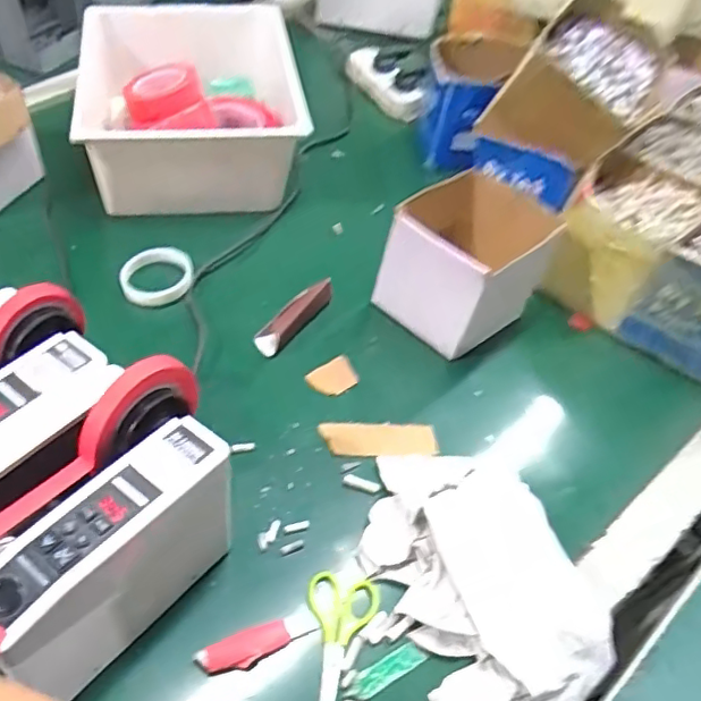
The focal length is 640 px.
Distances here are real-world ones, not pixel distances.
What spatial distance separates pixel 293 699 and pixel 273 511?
17.5cm

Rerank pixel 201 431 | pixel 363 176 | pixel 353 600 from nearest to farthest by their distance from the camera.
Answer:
pixel 201 431 < pixel 353 600 < pixel 363 176

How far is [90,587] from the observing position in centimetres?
36.5

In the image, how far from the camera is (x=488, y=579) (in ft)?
1.72

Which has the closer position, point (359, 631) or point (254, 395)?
point (359, 631)

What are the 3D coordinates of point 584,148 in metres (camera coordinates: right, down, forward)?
(0.258, -0.218, 0.874)

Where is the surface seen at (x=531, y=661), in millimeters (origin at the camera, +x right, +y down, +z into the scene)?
(141, 246, 490)

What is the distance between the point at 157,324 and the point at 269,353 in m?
0.15

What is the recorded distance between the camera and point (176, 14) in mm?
1054

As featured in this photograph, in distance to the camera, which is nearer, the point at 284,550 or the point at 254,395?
the point at 284,550

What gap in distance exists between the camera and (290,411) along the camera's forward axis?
0.67m

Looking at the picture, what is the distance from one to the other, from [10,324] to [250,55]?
77.6 centimetres

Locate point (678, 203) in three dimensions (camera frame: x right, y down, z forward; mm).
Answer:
(348, -144, 831)

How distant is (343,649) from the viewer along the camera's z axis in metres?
0.48

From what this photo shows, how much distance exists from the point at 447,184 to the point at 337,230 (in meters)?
0.16

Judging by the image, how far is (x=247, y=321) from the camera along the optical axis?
74.1cm

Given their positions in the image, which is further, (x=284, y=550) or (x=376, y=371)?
(x=376, y=371)

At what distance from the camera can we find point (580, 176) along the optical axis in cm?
85.5

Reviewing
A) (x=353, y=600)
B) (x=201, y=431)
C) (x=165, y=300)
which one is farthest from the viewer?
(x=165, y=300)

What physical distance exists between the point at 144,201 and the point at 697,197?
0.65 m

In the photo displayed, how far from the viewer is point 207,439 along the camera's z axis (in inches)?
17.79

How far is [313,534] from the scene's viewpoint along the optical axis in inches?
22.17

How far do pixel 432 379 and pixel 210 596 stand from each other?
350mm
